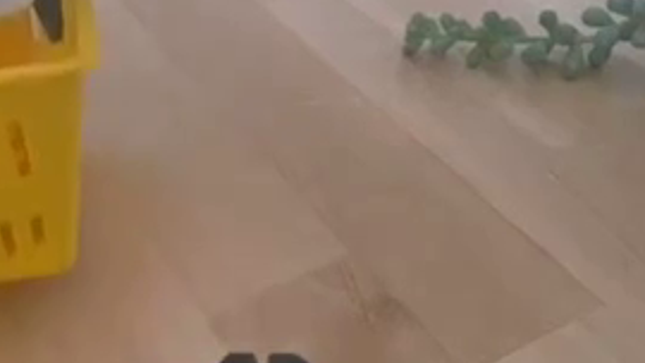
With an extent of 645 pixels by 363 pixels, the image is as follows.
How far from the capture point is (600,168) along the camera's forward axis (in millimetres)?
266

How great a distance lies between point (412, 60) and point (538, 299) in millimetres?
118

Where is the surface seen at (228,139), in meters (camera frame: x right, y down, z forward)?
(-0.032, -0.014, 0.263)

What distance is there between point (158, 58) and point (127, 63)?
12 millimetres

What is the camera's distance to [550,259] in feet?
0.765

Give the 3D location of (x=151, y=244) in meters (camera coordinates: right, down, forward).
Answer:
(-0.050, 0.018, 0.224)

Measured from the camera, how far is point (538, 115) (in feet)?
0.937

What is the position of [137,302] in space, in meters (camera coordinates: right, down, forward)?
(-0.051, 0.033, 0.207)

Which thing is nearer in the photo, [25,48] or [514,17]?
[25,48]

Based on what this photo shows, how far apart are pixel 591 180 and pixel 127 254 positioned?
146mm

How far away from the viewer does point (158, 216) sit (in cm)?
23.3

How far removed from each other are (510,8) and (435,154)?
0.337 feet

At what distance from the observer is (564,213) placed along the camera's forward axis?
248mm

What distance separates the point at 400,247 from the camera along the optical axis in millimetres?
232

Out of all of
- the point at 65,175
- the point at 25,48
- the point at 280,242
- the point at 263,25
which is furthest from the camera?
the point at 263,25

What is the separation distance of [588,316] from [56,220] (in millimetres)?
141

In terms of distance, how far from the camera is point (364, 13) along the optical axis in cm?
33.1

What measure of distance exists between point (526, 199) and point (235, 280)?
0.096 m

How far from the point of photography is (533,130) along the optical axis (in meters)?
0.279

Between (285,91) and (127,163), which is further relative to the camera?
(285,91)

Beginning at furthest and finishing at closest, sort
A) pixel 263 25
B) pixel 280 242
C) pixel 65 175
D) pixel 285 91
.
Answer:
pixel 263 25, pixel 285 91, pixel 280 242, pixel 65 175

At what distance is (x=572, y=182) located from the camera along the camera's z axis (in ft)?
0.852
